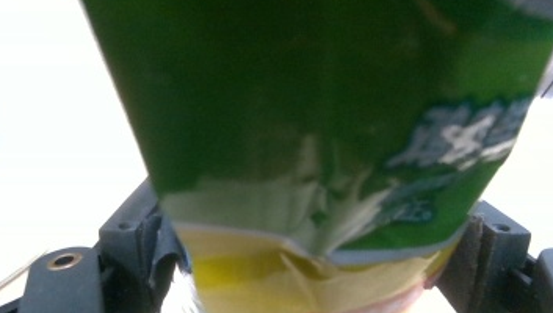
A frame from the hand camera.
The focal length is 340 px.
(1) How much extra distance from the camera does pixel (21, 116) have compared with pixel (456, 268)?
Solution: approximately 15.5 cm
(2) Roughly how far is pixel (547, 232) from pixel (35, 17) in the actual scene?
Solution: approximately 51.6 cm
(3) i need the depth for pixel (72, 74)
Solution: approximately 29.2 cm
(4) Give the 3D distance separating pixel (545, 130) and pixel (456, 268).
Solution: approximately 37.3 cm
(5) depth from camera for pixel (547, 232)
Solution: approximately 23.9 cm
